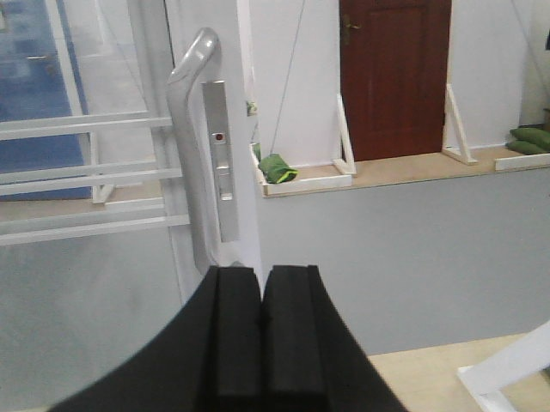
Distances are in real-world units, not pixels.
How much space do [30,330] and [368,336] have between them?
4.015 ft

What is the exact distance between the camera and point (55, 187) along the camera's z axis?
54.2cm

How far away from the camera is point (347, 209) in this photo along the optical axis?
260.5 cm

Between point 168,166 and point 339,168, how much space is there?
2.852m

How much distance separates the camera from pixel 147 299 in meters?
0.624

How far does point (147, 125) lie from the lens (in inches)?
20.41

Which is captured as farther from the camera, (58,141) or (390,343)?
(390,343)

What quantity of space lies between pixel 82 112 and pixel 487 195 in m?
2.681

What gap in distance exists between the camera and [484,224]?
231.6 centimetres

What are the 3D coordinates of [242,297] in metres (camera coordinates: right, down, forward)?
(-0.005, 0.026, 0.099)

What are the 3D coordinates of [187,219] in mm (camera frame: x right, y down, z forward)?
(-101, 43, 560)

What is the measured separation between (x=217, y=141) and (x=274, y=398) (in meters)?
0.469

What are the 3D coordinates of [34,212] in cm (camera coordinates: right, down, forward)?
(-29.9, 3.4, 56.0)

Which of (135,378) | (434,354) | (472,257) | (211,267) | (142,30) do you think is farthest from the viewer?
(472,257)

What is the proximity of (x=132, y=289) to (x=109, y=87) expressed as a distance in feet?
0.938

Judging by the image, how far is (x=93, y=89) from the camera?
0.517 metres

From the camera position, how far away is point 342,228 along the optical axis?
238.5cm

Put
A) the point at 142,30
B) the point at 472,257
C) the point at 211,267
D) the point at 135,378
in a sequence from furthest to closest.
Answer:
the point at 472,257, the point at 142,30, the point at 211,267, the point at 135,378

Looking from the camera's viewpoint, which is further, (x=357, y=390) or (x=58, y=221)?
(x=58, y=221)

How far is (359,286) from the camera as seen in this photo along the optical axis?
6.098 feet

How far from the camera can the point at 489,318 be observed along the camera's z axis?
1605 mm

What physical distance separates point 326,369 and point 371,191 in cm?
285.3

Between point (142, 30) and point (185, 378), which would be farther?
point (142, 30)
